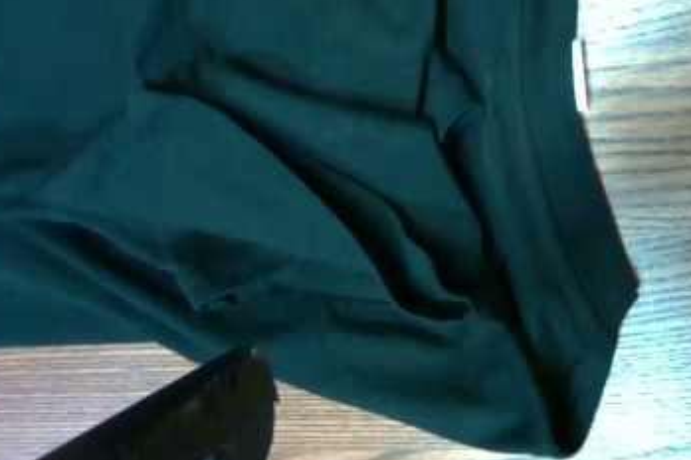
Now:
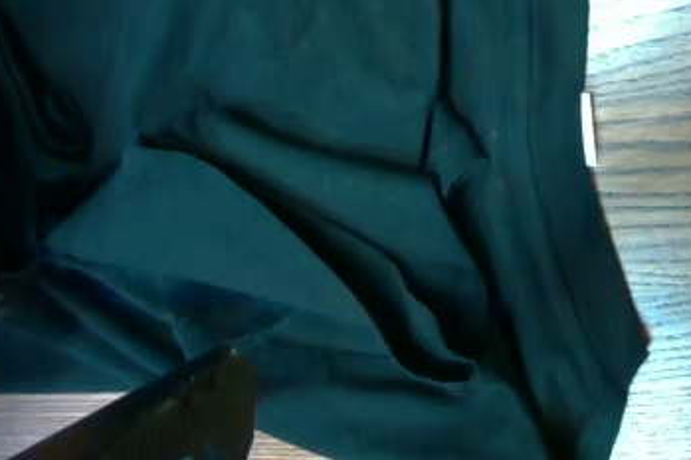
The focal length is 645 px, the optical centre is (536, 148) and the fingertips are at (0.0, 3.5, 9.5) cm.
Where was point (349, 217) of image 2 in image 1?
[348, 162]
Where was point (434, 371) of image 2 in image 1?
[431, 312]
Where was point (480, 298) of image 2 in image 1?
[475, 241]
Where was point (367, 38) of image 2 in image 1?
out of view
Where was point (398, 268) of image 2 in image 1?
[397, 213]
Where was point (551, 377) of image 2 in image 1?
[544, 319]
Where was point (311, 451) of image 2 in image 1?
[311, 392]
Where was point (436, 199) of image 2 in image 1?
[434, 144]
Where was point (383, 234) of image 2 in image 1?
[381, 180]
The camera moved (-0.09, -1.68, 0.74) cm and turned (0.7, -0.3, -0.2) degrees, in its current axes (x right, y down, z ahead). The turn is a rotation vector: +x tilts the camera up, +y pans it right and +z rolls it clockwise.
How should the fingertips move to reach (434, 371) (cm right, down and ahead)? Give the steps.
Match in image 1: (431, 312)
Lens distortion: small
Corrected for the turn = (431, 312) rotated by (-0.7, 0.3, 0.2) degrees = (434, 320)
Parallax in y = 320 - 371 = -51 px
Pixels from centre = 320 - 148 = 172 px
Depth = (focal length * move down - pixels from centre * move ahead) / parallax = (645 * (-1.68) - 172 * 0.74) / (-51) = (-1083.6 - 127.28) / (-51) = -1210.88 / (-51) = 23.7 cm
Right of the camera = (x - centre x) * depth / focal length = (434 - 536) * 23.7 / 645 = -3.7 cm
Down from the camera = (y - centre y) * depth / focal length = (371 - 148) * 23.7 / 645 = 8.2 cm
From the fingertips = (right, down, depth) - fingertips = (-3.7, 8.2, 23.7) - (0.0, 3.5, 9.5) = (-3.7, 4.7, 14.2) cm
If I closed now, would that point be between the fingertips? no
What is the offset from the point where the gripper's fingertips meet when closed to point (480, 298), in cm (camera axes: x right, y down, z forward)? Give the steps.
Match in image 1: (475, 241)
Lens distortion: small
Corrected for the turn = (475, 241) rotated by (-0.7, 0.3, 0.2) degrees = (478, 249)
Parallax in y = 249 - 298 = -49 px
Pixels from centre = 249 - 148 = 101 px
Depth = (focal length * move down - pixels from centre * move ahead) / parallax = (645 * (-1.68) - 101 * 0.74) / (-49) = (-1083.6 - 74.74) / (-49) = -1158.34 / (-49) = 23.6 cm
Right of the camera = (x - centre x) * depth / focal length = (480 - 536) * 23.6 / 645 = -2.0 cm
Down from the camera = (y - centre y) * depth / focal length = (298 - 148) * 23.6 / 645 = 5.5 cm
From the fingertips = (right, down, depth) - fingertips = (-2.0, 5.5, 23.6) - (0.0, 3.5, 9.5) = (-2.0, 2.0, 14.1) cm
If I closed now, would that point be between the fingertips? no
